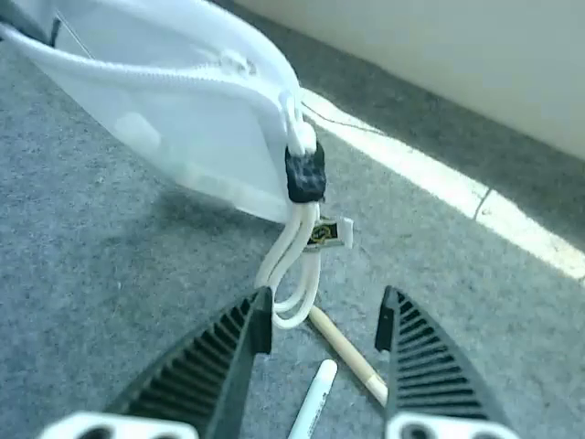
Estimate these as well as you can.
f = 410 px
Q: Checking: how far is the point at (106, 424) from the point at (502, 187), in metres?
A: 0.387 meters
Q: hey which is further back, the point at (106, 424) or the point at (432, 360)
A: the point at (432, 360)
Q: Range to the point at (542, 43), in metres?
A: 0.375 meters
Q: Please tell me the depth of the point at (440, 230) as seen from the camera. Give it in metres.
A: 0.350 meters
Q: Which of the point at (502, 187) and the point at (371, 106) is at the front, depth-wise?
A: the point at (502, 187)
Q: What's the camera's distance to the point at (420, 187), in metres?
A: 0.382 meters
